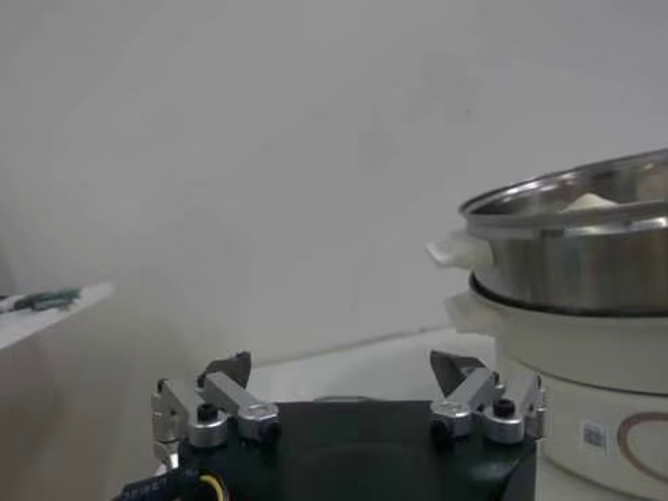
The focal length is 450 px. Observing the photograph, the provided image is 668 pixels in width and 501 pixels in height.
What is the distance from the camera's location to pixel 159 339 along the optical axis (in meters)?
0.77

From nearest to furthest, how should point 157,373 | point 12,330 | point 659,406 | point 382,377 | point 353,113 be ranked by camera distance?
point 659,406, point 12,330, point 382,377, point 353,113, point 157,373

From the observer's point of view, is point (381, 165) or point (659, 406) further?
point (381, 165)

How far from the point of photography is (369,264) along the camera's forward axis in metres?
0.73

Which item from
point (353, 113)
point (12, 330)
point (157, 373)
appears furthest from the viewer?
point (157, 373)

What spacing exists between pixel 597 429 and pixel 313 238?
0.49 metres

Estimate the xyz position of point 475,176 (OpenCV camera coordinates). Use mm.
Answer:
(216, -113, 695)

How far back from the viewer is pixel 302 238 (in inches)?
28.62

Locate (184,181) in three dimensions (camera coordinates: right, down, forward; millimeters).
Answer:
(-245, -112, 721)

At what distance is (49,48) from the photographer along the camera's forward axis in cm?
69.7

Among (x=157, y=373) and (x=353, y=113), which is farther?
(x=157, y=373)

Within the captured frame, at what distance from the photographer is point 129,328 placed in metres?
0.77

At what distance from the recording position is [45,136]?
0.72m

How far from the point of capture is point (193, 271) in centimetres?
74.6

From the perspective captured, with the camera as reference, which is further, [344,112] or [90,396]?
[90,396]

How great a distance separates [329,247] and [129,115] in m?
0.39

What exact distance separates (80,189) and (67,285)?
0.17 meters

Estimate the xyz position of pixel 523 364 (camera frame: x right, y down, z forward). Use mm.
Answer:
(149, 90, 357)

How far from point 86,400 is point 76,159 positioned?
433 mm

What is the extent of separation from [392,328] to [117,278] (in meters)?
0.48

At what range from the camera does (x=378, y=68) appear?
675 millimetres

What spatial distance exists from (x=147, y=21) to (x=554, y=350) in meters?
0.71

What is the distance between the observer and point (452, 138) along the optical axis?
68.6 centimetres
